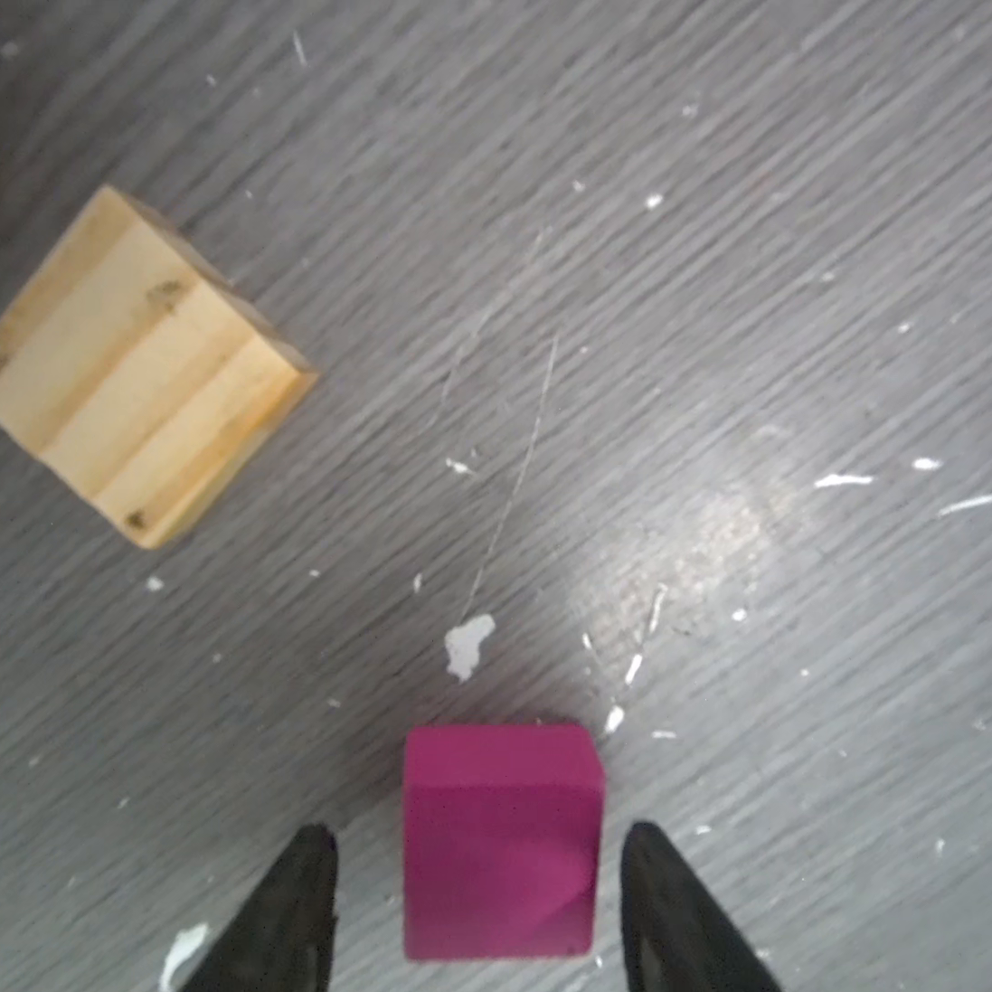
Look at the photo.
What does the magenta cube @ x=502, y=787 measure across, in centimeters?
2.8 cm
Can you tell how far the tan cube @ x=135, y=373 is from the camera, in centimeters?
7.4 cm
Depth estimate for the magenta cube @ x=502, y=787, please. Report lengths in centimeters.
8.7 cm
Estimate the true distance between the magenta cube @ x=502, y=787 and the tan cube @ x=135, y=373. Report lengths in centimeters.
7.1 cm
